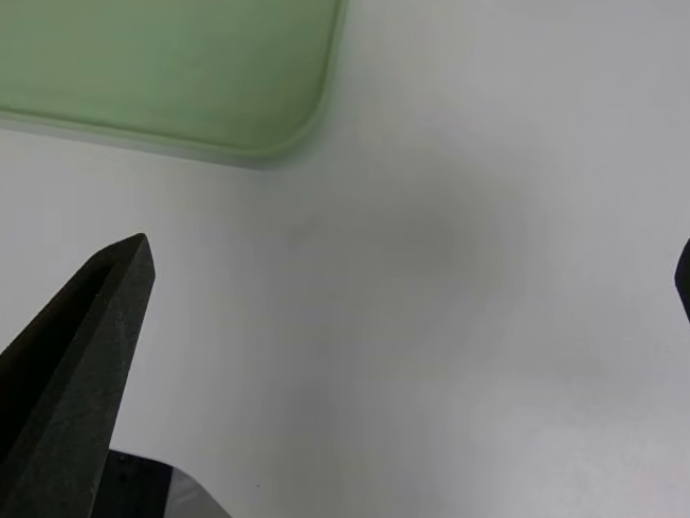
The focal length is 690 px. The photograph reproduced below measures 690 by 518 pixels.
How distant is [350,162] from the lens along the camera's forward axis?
1.019 feet

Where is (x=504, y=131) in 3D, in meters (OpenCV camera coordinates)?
(0.069, -0.055, 0.300)

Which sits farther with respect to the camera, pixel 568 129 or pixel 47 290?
pixel 47 290

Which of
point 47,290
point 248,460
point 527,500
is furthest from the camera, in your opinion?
point 47,290

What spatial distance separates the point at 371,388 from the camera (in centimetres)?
30.0

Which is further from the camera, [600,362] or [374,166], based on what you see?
[374,166]

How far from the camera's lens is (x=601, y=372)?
0.932 feet

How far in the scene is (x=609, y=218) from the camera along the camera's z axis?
290 mm

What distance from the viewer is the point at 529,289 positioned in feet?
0.959

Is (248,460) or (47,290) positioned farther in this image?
(47,290)

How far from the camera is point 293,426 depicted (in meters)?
0.304

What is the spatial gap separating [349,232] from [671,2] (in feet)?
0.552

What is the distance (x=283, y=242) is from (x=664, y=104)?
174 mm

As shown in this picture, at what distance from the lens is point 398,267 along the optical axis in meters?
0.303

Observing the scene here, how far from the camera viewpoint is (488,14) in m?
0.306

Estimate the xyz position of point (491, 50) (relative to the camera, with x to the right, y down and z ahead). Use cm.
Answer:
(6.4, -9.1, 30.5)

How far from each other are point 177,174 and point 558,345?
0.618ft

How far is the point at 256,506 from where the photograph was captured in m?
0.304

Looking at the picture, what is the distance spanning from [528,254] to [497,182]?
0.034m

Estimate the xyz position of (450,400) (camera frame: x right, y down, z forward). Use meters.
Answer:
(0.046, 0.061, 0.294)

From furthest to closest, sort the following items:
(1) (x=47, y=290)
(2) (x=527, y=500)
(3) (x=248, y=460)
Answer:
(1) (x=47, y=290), (3) (x=248, y=460), (2) (x=527, y=500)

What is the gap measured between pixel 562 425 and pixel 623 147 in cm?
12.0

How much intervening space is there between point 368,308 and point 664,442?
0.443 feet
